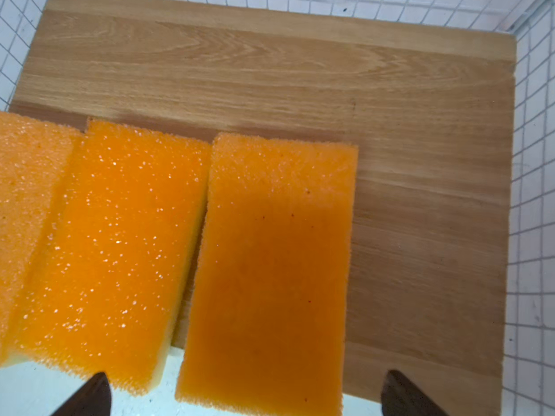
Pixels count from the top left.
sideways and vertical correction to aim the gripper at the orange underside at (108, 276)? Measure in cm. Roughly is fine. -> left: 6 cm, up: 0 cm
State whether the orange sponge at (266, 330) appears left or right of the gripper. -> right
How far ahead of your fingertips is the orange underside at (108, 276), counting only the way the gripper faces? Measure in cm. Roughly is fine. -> approximately 5 cm
